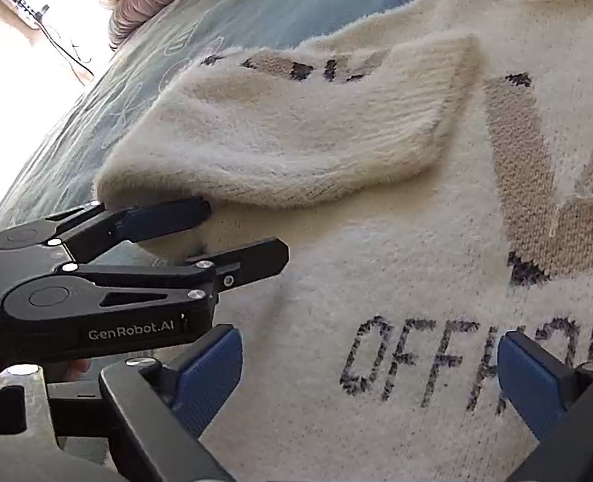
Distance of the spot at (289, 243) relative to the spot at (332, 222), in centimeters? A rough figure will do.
Best guess: 3 cm.
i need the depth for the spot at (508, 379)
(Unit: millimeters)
The camera is 120 mm from the spot at (508, 379).
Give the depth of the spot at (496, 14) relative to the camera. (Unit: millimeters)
It's 286 mm away.
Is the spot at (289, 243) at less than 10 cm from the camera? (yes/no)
No
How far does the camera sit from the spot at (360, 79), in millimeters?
Maybe 332 mm.
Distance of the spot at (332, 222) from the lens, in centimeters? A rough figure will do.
Its depth is about 27 cm.
